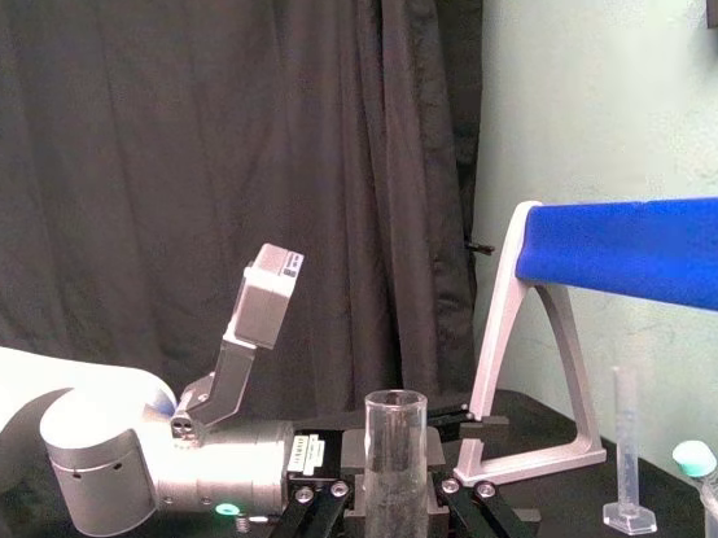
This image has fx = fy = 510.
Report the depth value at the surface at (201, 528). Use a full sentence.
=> The estimated depth of the surface at (201, 528) from the camera is 0.47 metres.
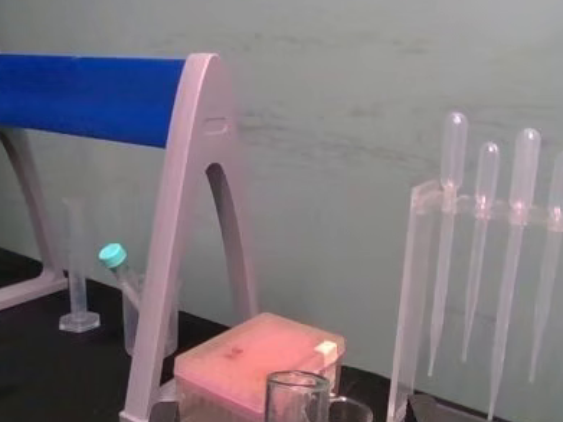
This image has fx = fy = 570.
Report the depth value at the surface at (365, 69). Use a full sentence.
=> The estimated depth of the surface at (365, 69) from the camera is 0.74 metres.
